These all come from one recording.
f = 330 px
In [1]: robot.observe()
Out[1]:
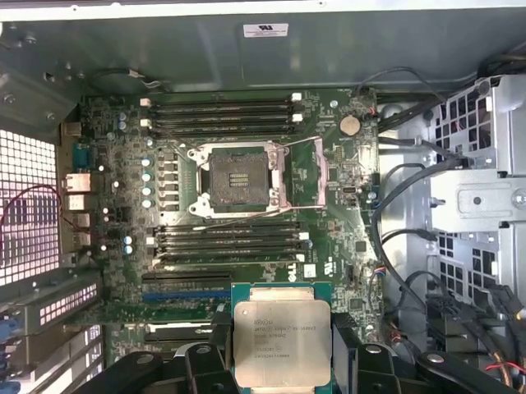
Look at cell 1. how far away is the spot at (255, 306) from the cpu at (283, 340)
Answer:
19 millimeters
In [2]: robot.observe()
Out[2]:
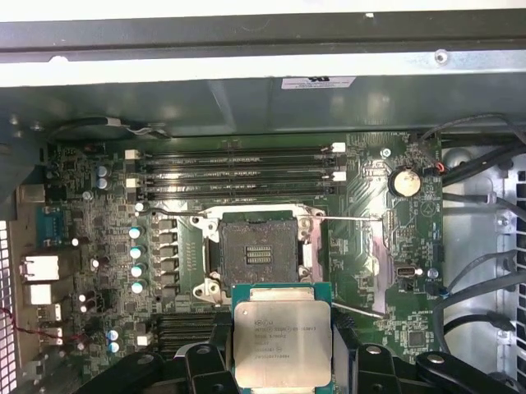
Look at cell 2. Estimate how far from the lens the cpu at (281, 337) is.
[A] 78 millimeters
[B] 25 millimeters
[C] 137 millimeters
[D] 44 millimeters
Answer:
C
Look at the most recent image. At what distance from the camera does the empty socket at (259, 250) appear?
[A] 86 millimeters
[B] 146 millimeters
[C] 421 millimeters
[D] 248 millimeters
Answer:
D
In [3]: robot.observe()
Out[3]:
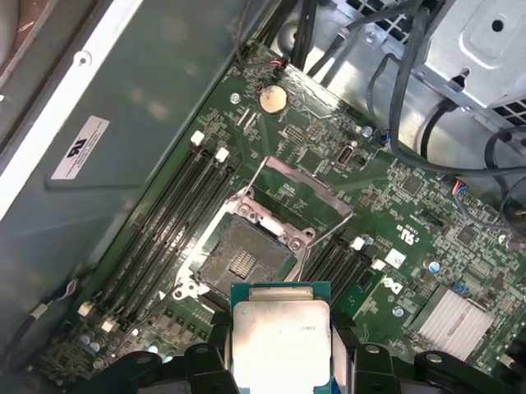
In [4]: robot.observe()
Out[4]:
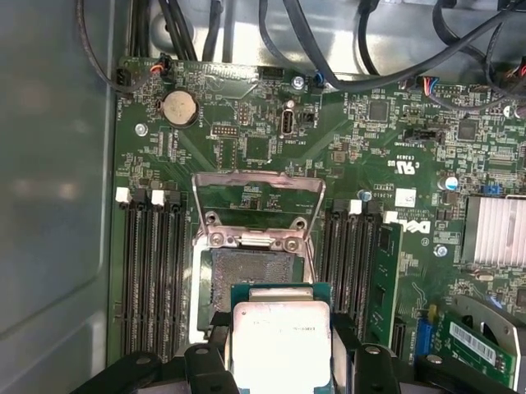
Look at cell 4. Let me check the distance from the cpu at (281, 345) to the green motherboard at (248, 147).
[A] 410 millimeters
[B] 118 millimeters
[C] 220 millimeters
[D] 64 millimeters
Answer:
B
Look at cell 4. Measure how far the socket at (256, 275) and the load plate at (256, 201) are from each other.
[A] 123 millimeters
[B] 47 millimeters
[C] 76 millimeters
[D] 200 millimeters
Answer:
B
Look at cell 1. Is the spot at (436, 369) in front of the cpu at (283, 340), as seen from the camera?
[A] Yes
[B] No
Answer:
A
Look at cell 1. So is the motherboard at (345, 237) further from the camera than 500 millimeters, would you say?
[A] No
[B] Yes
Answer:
A
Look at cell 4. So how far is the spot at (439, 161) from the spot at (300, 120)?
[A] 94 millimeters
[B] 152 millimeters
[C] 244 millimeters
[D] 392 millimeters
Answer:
A
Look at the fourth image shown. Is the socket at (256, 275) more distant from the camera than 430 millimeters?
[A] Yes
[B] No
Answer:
B
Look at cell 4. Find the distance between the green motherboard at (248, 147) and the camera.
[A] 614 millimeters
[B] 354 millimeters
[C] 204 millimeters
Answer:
C
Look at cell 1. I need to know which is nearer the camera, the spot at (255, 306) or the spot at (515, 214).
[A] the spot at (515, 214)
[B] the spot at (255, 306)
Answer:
B
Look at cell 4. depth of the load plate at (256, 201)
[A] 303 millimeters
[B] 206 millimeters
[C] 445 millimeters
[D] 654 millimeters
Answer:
B
